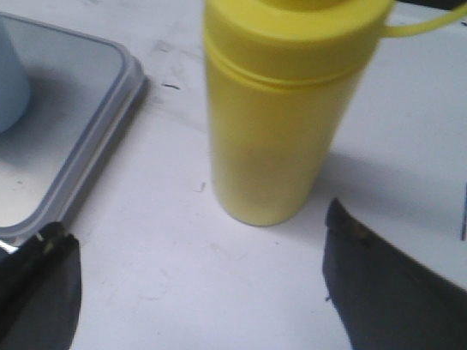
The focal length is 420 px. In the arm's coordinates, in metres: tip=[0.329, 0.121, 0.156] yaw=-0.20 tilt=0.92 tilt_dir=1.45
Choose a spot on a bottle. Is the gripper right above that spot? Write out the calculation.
Bottle: pixel (298, 7)
Spot straight below the gripper: (228, 325)
Gap right in the picture: about 0.033 m
Gap up in the picture: about 0.062 m
Picture right, in the arm's axes = (cos(yaw), sin(yaw)) = (cos(-0.20), sin(-0.20)) = (0.980, -0.199)
Picture up, in the arm's axes = (-sin(yaw), cos(yaw)) = (0.199, 0.980)
Move = gap right * picture right + gap up * picture up = 0.033 * (0.980, -0.199) + 0.062 * (0.199, 0.980) = (0.045, 0.054) m
Goal = tip + move = (0.329, 0.121) + (0.045, 0.054) = (0.374, 0.175) m
Distance to move = sqrt(0.045^2 + 0.054^2) = 0.070 m
Lined up (within 0.02 m)? 0.070 >= 0.02, so no
